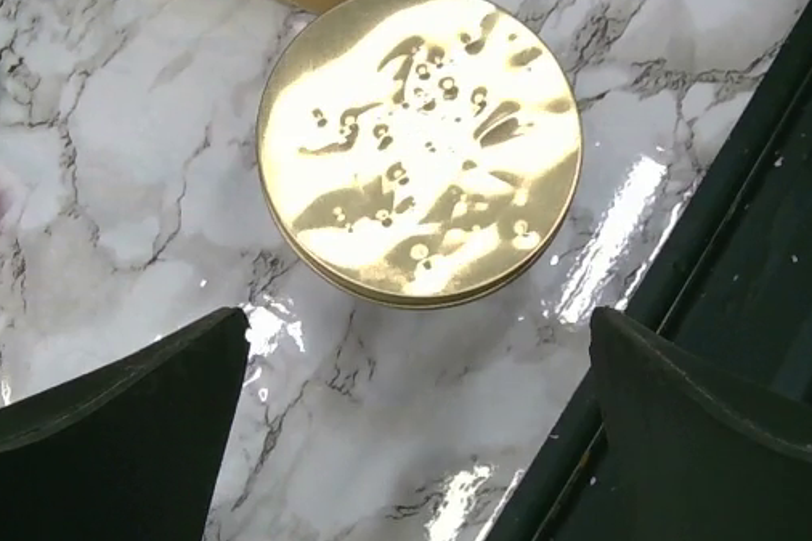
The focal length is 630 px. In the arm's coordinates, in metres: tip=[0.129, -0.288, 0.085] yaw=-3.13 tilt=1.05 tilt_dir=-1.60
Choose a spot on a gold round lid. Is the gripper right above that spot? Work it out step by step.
Gold round lid: pixel (419, 130)
Where the gripper would land: (406, 336)
Offset right in the picture ≈ 0.002 m
Offset up in the picture ≈ 0.049 m
Picture right, in the arm's axes = (cos(yaw), sin(yaw)) = (cos(-3.13), sin(-3.13)) = (-1.000, -0.012)
Picture up, in the arm's axes = (-sin(yaw), cos(yaw)) = (0.012, -1.000)
Move = offset right * picture right + offset up * picture up = 0.002 * (-1.000, -0.012) + 0.049 * (0.012, -1.000) = (-0.001, -0.049) m
New position = tip + move = (0.129, -0.288) + (-0.001, -0.049) = (0.128, -0.337) m
Length of the move = sqrt((-0.001)^2 + (-0.049)^2) = 0.049 m
Lined up (within 0.02 m)? 0.049 >= 0.02, so no
